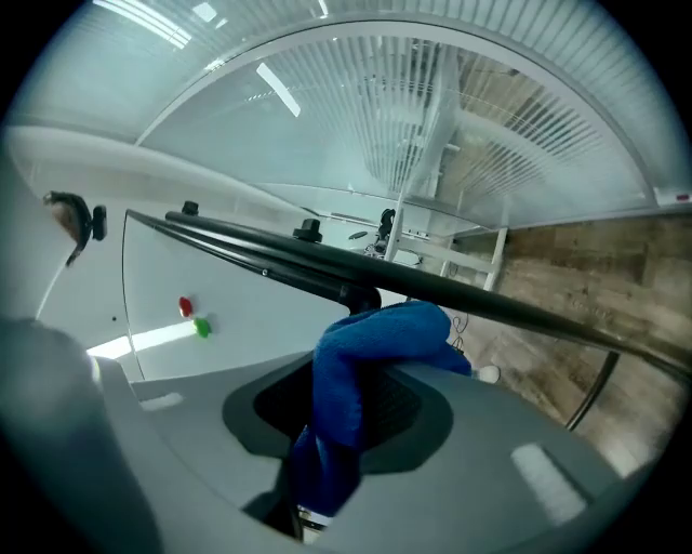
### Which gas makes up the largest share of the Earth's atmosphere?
Nitrogen

### distance from the cloth located at [368, 356] to the black frame bar located at [324, 271]?
~6.9 cm

### How far does the black frame bar located at [324, 271] lie from the point of view of this shot?
~12.3 cm

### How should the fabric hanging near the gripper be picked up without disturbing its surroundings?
Grasp a fold of the fabric gently and lift it clear of the bar before moving it away.

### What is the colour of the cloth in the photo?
Blue

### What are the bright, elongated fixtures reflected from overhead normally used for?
Lighting a room

### Can you tell me whether pixel [417, 353] or pixel [489, 229] is closer to the camera?
pixel [417, 353]

